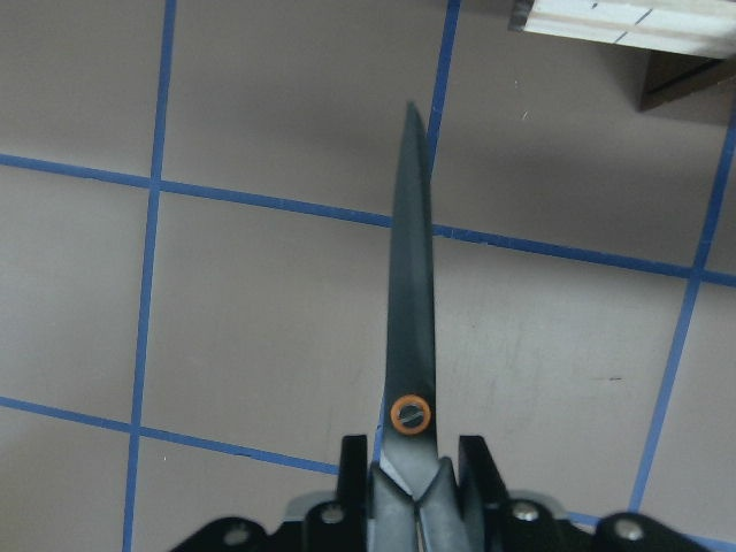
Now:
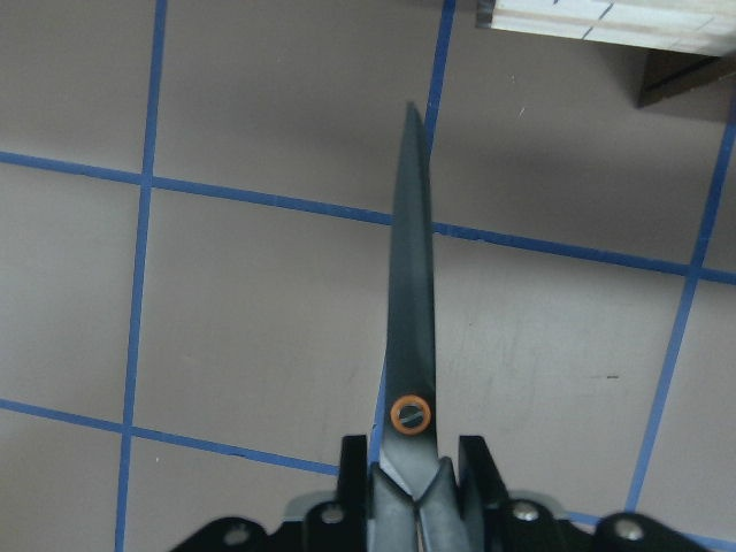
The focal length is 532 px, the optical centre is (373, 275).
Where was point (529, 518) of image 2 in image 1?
on the gripper
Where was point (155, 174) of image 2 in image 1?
[164, 177]
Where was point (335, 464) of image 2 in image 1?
[336, 463]
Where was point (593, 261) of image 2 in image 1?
[596, 263]
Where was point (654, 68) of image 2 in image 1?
[654, 71]
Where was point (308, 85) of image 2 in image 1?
[314, 90]
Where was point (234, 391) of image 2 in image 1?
[240, 392]
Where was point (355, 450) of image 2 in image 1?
on the gripper
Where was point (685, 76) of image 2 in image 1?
[686, 80]
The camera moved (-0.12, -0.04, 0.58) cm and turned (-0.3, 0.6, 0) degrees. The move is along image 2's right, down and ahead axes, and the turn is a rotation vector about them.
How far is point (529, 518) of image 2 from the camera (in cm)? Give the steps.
In image 1: it moves with the camera, so can't triangulate
Depth by eye ≈ 11.1 cm
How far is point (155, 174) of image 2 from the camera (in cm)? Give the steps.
In image 1: (164, 177)
Lens distortion: small
Corrected for the turn = (164, 177) rotated by (0.3, -0.6, 0) degrees = (157, 174)
Parallax in x = 157 - 155 = 2 px, too small to triangulate
Depth by eye ≈ 47.3 cm
